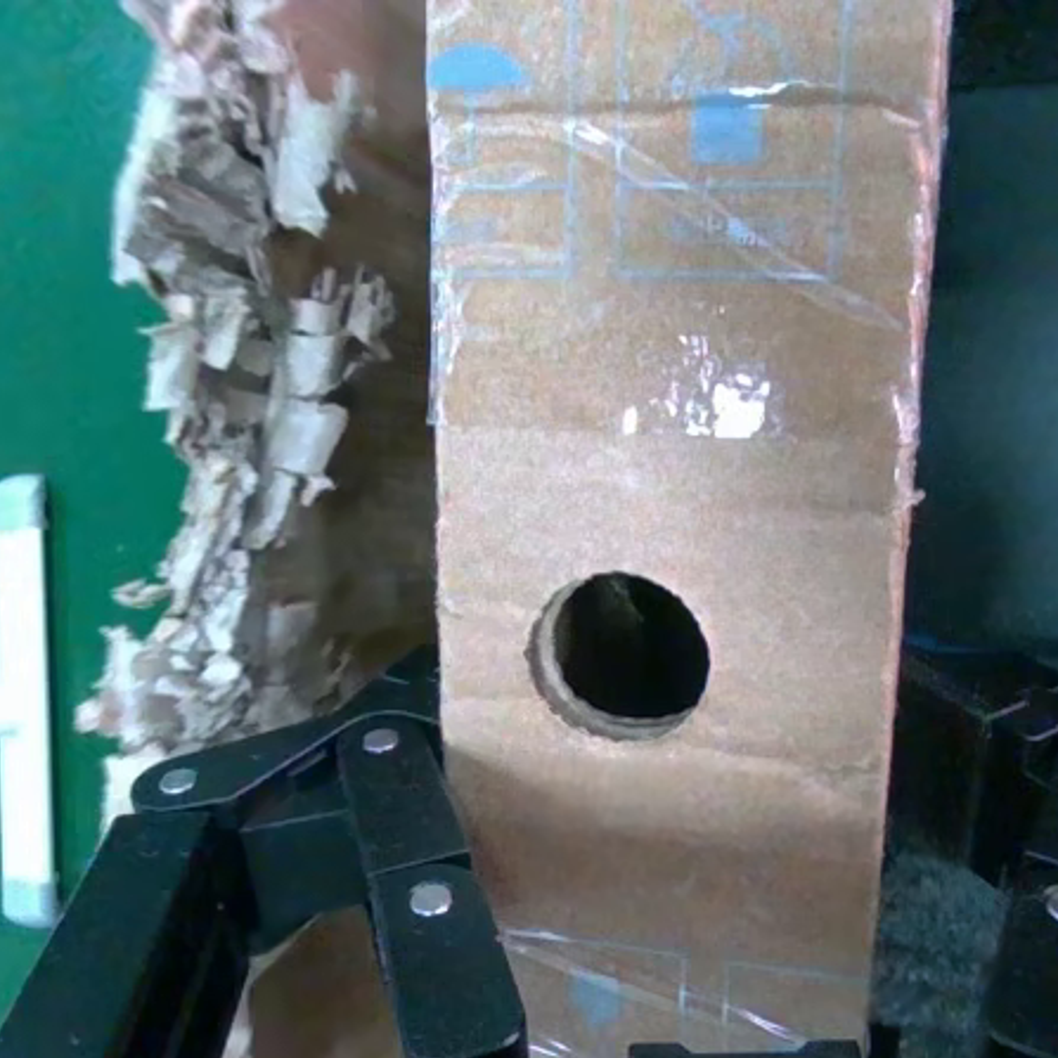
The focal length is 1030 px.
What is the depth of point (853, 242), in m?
0.103
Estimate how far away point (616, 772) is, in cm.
12.1
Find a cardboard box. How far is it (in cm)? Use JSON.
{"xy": [687, 143], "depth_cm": 10.4}
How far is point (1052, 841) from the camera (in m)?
0.100
